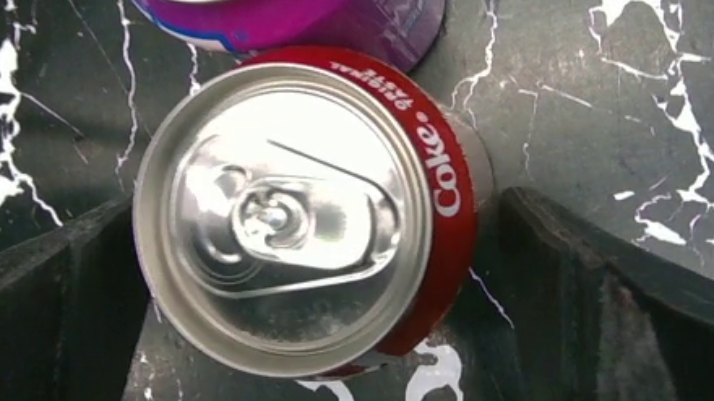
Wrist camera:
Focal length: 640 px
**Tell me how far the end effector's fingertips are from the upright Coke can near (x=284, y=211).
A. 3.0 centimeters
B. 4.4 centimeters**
B. 4.4 centimeters

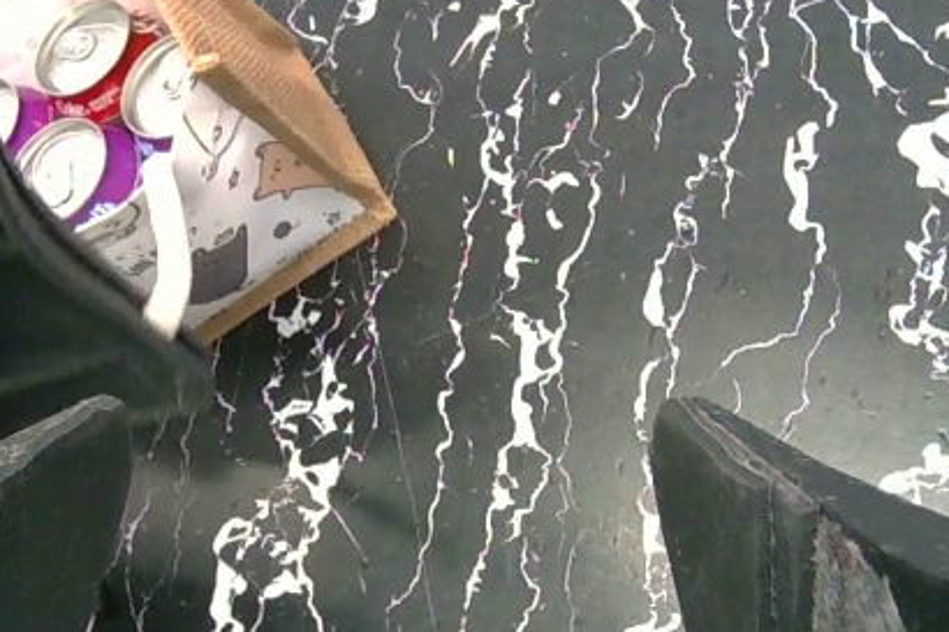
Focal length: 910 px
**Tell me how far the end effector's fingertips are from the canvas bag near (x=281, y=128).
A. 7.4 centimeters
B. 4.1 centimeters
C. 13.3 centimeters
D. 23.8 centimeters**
D. 23.8 centimeters

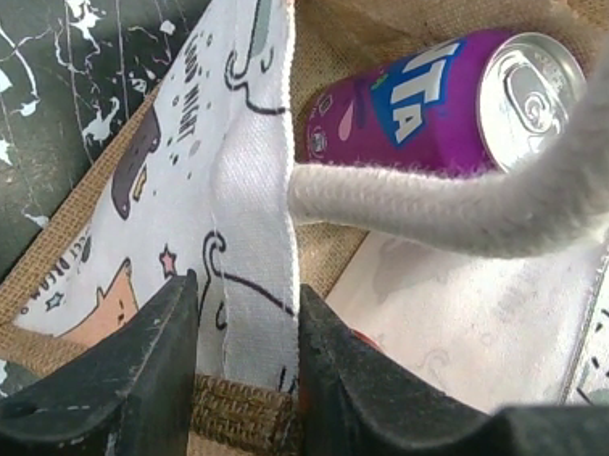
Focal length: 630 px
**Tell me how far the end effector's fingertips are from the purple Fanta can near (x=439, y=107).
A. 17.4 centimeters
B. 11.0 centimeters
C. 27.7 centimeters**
B. 11.0 centimeters

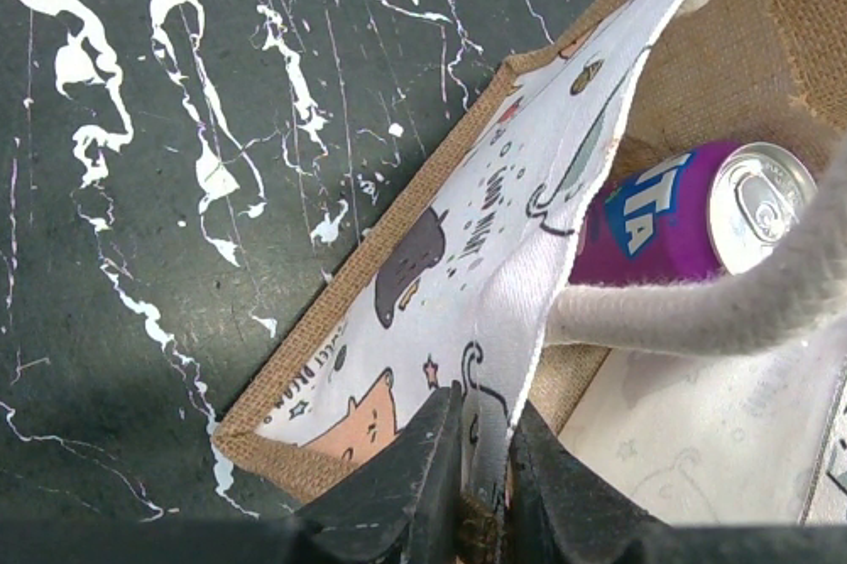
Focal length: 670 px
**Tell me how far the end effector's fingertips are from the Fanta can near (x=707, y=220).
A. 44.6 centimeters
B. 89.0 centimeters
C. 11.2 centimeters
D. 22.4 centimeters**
C. 11.2 centimeters

